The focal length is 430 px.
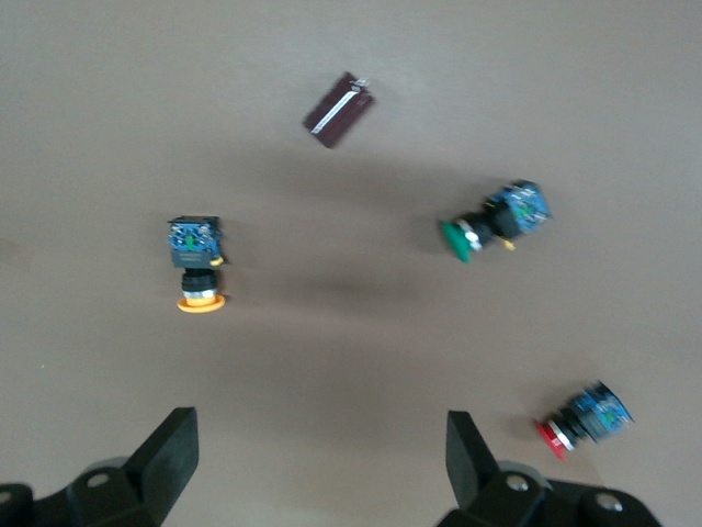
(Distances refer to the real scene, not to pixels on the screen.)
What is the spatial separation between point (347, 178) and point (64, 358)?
0.330m

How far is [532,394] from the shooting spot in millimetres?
414

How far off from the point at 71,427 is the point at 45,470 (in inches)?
2.80

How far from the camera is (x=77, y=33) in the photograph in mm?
320

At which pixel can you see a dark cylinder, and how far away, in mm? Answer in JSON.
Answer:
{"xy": [338, 110], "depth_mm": 312}

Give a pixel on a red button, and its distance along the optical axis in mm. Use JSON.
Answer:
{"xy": [581, 417], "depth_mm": 394}

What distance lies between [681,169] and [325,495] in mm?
461

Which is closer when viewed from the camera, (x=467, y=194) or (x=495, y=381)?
(x=467, y=194)

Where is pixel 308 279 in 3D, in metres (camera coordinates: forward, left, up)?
(0.381, 0.040, -0.013)

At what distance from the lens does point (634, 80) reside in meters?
0.321

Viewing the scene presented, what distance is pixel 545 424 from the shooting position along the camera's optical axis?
1.364ft

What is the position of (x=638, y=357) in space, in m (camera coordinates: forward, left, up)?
(0.398, -0.270, -0.087)

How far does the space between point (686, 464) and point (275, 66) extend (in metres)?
0.553

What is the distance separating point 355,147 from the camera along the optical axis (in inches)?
13.47

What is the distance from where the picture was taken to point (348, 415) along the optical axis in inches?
16.84

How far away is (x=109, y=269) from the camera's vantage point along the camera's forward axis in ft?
1.256

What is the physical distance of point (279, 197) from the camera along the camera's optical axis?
357 millimetres

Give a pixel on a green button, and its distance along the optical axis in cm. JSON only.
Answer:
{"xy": [494, 220], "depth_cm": 33.6}

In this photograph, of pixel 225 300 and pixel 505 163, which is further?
pixel 225 300

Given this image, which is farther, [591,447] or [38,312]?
[591,447]
